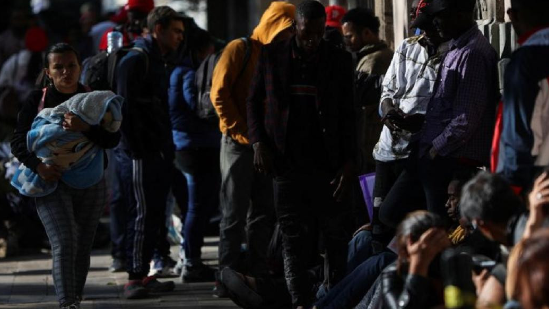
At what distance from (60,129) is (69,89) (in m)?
0.57

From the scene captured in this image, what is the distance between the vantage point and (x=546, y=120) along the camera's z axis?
10.8 metres

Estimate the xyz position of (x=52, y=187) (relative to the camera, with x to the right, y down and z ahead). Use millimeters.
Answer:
(-1337, 196, 14801)

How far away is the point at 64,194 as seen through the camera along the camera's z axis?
15.0 m

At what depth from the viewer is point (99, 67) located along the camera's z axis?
62.3 ft

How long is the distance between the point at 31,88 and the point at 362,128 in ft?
45.8

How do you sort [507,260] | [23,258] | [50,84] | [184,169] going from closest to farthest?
[507,260]
[50,84]
[184,169]
[23,258]

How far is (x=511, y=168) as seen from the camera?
35.3ft

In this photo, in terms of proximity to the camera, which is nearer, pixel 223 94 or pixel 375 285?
pixel 375 285

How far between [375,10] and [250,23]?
30.7 meters

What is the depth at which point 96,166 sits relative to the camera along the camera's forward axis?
15208 mm

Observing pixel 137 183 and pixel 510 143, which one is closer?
pixel 510 143

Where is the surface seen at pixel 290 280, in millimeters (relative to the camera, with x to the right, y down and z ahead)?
(97, 765, 15007)

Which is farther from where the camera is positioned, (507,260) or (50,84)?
(50,84)

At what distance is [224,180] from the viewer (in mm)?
17345

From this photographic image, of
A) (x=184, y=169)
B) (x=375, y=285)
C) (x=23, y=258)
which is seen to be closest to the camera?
(x=375, y=285)

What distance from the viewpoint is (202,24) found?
63564 mm

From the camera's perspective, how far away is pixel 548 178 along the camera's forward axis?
33.1ft

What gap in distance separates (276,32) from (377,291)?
4401 millimetres

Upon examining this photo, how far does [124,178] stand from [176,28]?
48.3 inches

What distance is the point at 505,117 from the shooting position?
35.4 ft

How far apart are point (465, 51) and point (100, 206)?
118 inches

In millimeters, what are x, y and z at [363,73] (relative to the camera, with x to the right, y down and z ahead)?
(622, -568, 17171)
